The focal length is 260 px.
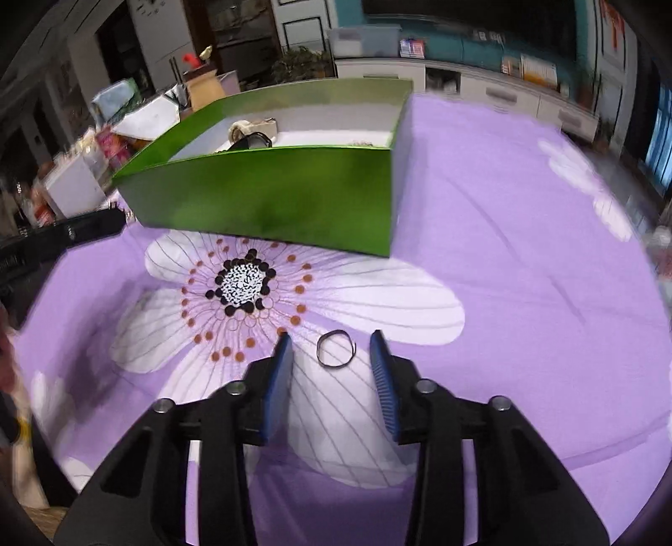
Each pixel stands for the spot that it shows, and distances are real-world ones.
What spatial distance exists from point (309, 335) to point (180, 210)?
0.15 meters

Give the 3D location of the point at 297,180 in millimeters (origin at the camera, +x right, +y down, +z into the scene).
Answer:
(-19, -51, 134)

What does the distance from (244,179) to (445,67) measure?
1.81 metres

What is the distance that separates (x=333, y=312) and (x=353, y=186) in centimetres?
7.0

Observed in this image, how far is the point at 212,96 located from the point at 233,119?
11.3 cm

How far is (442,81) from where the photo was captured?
1.28 metres

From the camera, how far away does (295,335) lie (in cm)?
13.9

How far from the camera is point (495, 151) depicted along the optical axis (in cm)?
24.1

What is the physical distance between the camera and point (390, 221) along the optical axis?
139mm

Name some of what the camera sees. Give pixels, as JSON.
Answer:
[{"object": "thin dark ring", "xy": [336, 355]}]

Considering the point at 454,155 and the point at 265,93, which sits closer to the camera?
the point at 454,155

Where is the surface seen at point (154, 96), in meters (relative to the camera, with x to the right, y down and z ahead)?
(-0.426, -0.423, 0.397)

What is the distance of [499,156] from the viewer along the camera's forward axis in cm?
23.5

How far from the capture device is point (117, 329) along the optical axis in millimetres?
155

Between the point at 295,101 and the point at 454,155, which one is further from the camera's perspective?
the point at 295,101

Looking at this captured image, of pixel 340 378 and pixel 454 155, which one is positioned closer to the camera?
pixel 340 378

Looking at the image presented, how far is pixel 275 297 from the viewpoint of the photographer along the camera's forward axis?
15.6 centimetres

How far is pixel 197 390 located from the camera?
0.404 feet
